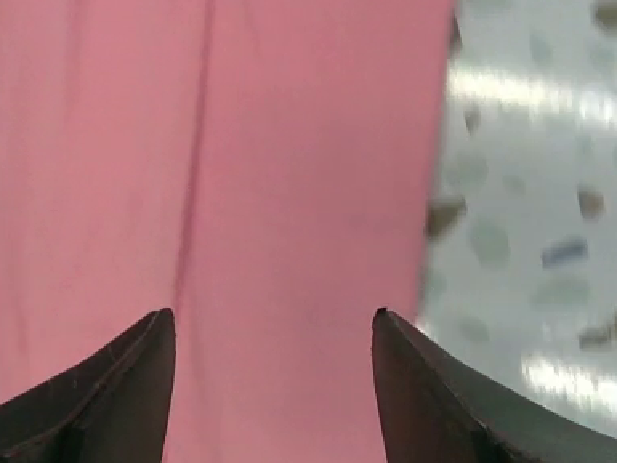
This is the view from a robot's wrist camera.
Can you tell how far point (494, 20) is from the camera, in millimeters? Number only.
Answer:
232
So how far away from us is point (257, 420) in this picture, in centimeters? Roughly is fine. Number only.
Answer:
28
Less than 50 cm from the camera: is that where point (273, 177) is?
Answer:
yep
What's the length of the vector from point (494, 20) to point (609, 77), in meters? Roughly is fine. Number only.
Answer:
0.04
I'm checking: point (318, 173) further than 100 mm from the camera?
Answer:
yep
